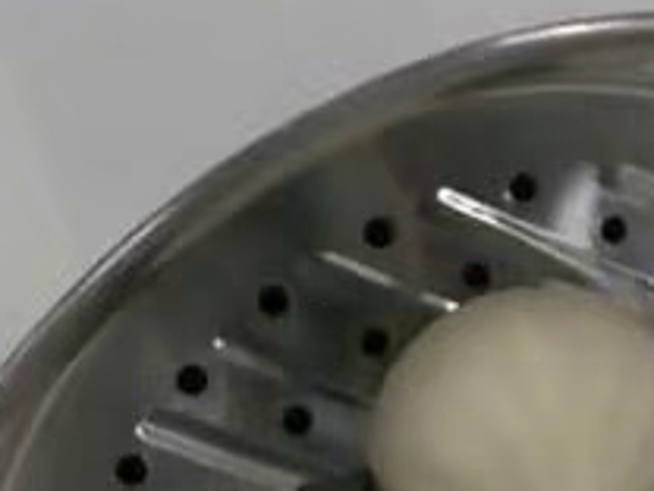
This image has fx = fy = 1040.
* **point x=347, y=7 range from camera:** 14.9 inches
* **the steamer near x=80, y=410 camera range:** 8.9 inches
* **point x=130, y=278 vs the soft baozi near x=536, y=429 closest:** point x=130, y=278
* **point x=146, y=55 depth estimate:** 14.7 inches
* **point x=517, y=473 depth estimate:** 8.7 inches
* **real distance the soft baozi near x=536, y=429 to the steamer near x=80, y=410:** 3.8 inches
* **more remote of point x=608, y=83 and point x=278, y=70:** point x=278, y=70
